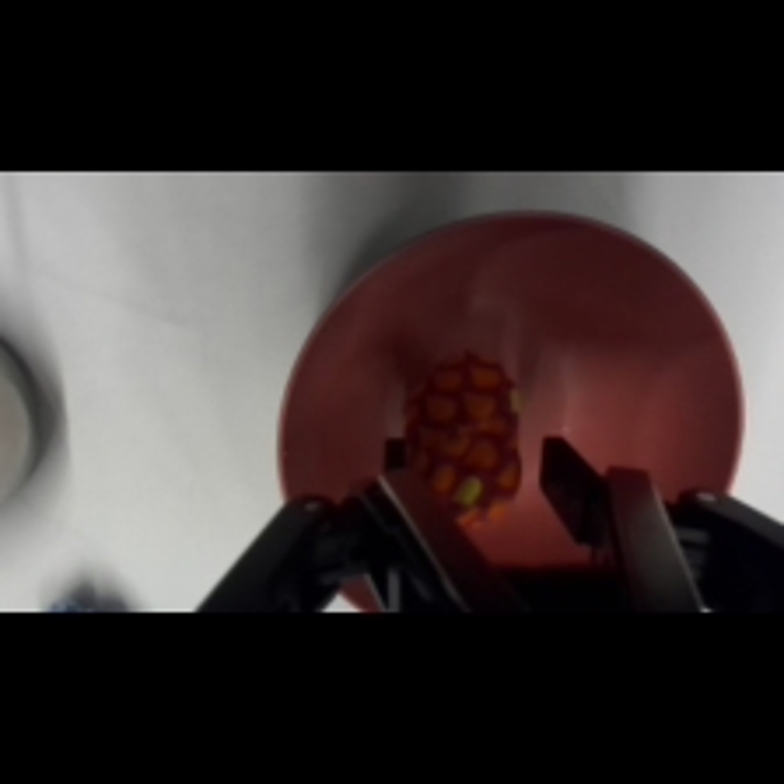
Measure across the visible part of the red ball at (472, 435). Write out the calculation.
Real span: about 4.3 cm
Edge pixels: (420, 384), (517, 480)
Span in the image = sqrt((517 - 420)^2 + (480 - 384)^2) = 136 px
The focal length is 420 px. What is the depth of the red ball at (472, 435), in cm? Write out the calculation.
Distance = focal length * real span / span in the image = 420 * 4.3 / 136 = 13.3 cm
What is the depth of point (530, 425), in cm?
21.7
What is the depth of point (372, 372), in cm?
20.2
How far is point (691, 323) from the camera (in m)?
0.16
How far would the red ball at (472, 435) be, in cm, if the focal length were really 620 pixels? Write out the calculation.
Distance = focal length * real span / span in the image = 620 * 4.3 / 136 = 19.6 cm
